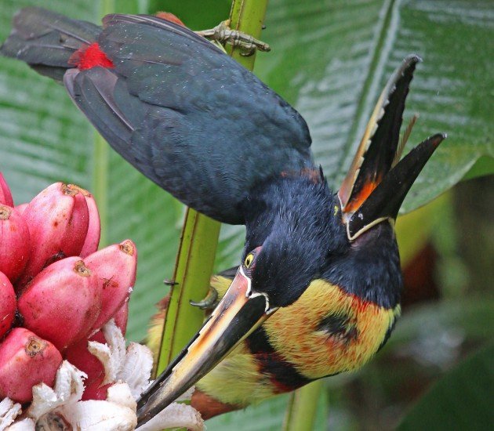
How about the pink banana at (55, 226), does it exceed 2 centimetres across? Reply YES or NO. YES
From where this photo was taken, how far away is the pink banana at (55, 226)? (in centimeters) ~57.0 centimetres
